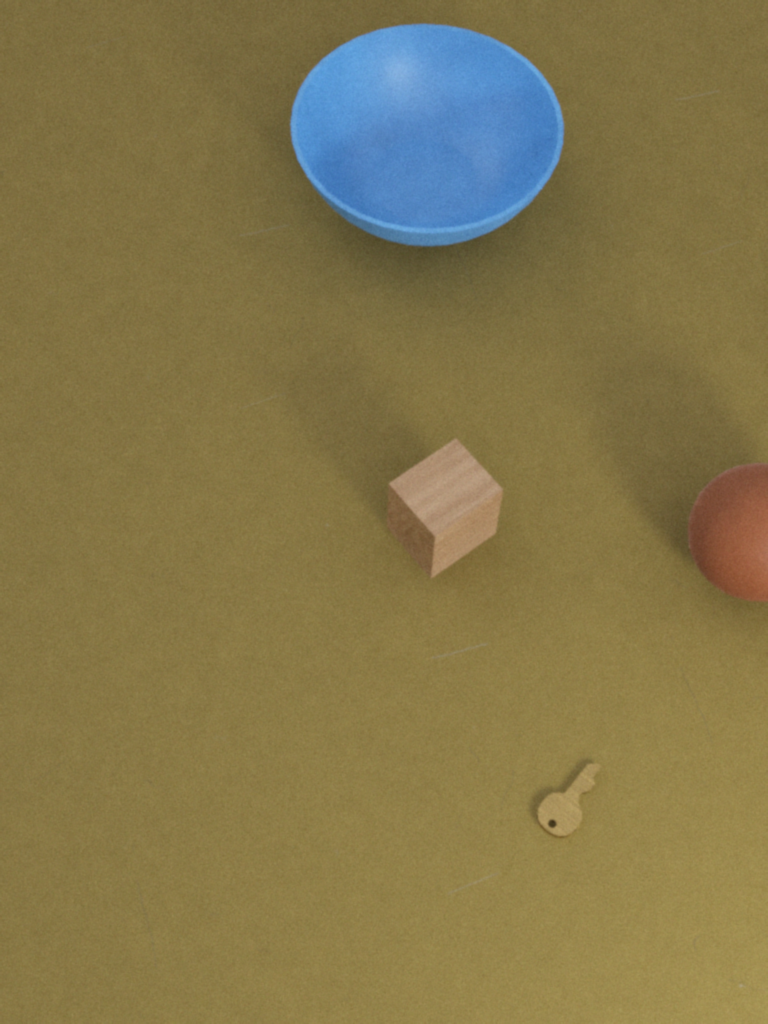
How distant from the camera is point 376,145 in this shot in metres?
0.876

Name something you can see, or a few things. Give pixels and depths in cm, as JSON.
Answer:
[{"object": "block", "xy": [443, 507], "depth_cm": 71.9}]

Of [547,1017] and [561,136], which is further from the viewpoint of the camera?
[561,136]

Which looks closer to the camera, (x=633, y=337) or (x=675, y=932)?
(x=675, y=932)

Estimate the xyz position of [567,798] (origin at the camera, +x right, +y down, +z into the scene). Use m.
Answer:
(0.084, 0.132, 0.698)

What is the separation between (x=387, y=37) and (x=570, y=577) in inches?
13.05

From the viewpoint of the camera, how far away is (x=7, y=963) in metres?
0.663

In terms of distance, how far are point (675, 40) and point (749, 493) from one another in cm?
35.6

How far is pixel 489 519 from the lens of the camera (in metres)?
0.743

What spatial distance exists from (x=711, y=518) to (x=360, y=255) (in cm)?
25.9

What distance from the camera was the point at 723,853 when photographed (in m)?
0.691

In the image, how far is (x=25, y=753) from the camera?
2.320 ft

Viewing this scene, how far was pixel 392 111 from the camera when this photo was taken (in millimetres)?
879

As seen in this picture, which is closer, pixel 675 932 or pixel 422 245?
pixel 675 932

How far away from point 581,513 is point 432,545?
0.093 meters

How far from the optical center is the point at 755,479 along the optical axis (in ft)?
2.326

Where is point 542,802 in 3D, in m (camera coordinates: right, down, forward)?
(0.073, 0.134, 0.697)

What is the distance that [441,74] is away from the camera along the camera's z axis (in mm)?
874
